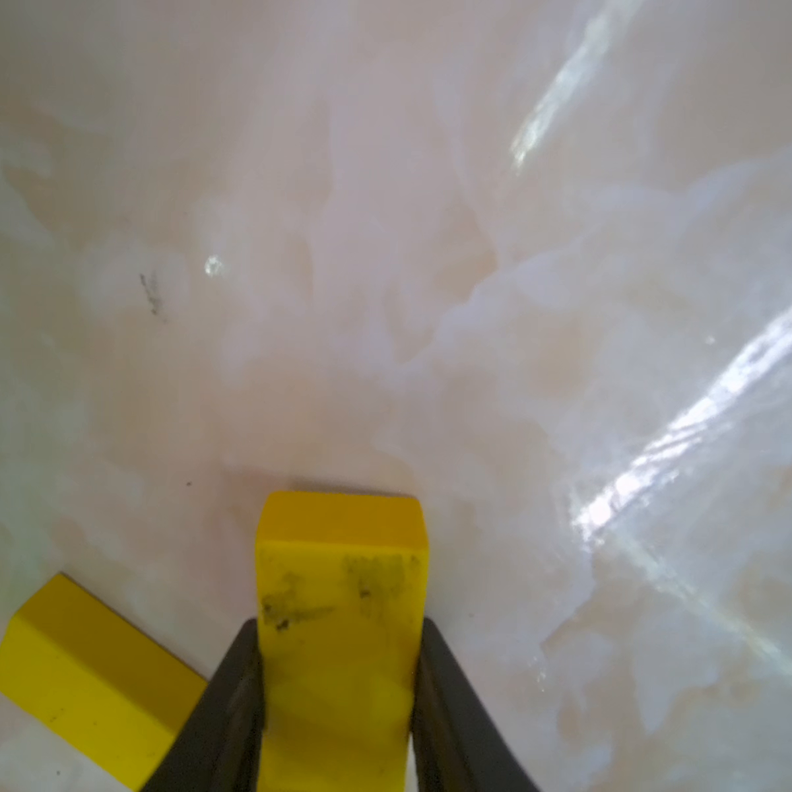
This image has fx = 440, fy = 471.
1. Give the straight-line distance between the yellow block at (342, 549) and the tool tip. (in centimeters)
It's 3.1 centimeters.
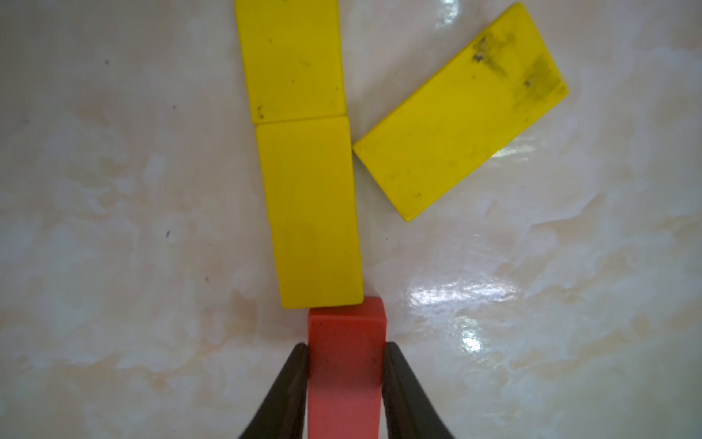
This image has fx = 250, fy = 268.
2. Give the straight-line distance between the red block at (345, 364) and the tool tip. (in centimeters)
It's 0.5 centimeters.
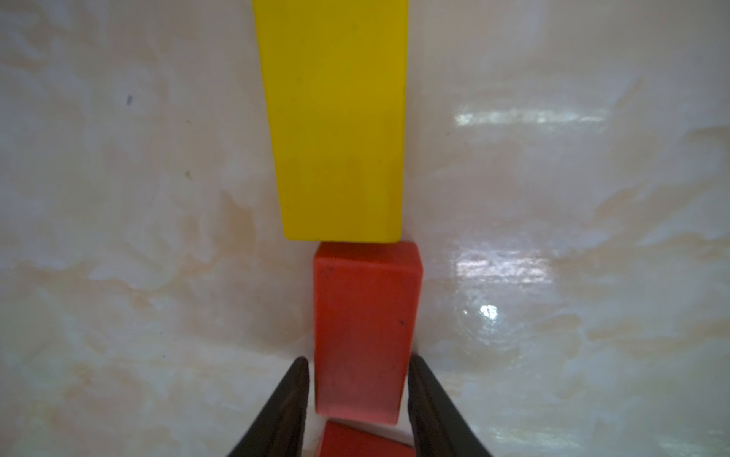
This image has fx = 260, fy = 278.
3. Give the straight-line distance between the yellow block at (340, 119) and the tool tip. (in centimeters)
It's 8.2 centimeters.
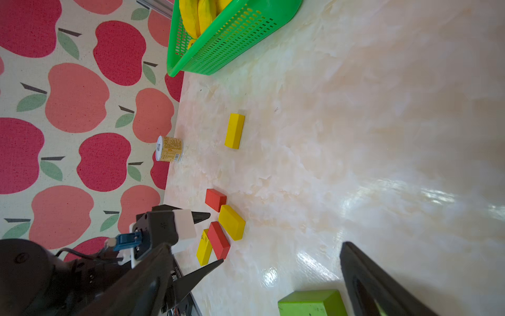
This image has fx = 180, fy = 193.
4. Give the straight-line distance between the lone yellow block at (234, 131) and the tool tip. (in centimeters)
It's 25.3 centimeters.
